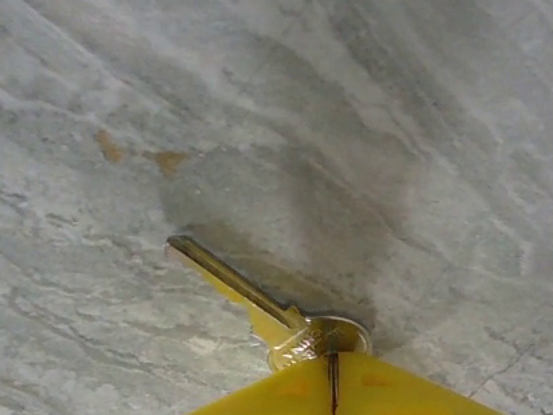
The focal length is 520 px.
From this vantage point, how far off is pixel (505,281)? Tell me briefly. Depth: 3.2 in.
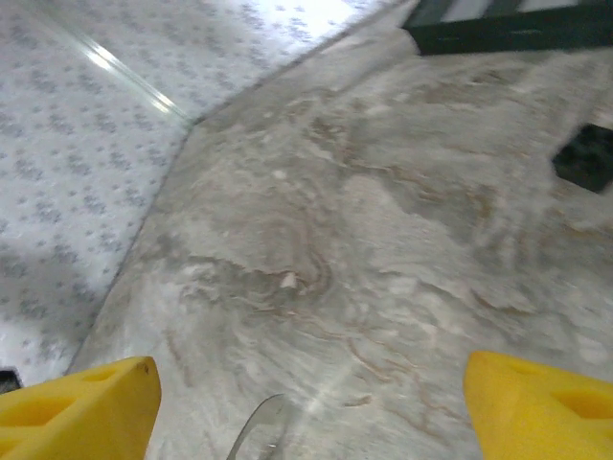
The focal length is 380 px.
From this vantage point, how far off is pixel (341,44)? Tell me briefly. Depth: 22.8 in.
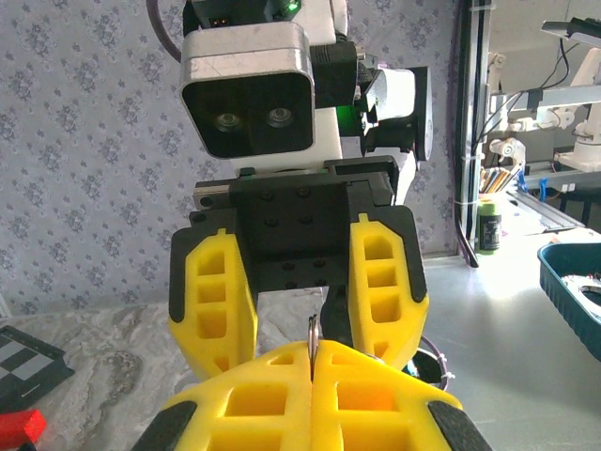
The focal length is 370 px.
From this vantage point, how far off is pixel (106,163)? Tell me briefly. Depth: 27.5 in.
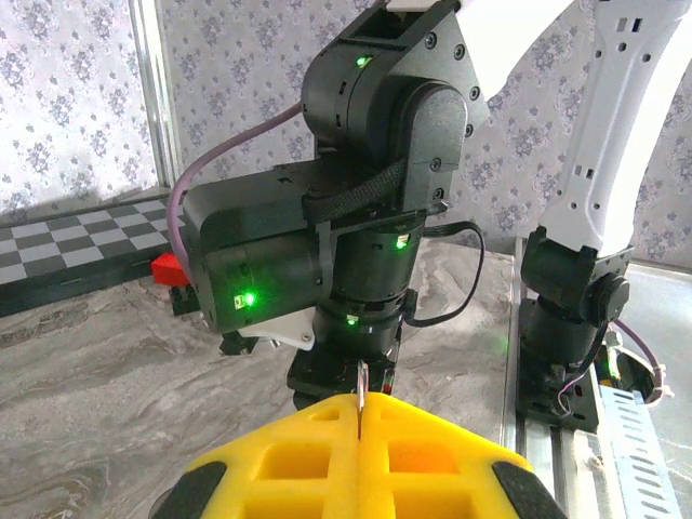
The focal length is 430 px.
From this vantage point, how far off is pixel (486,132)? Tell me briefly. Depth: 27.0 in.
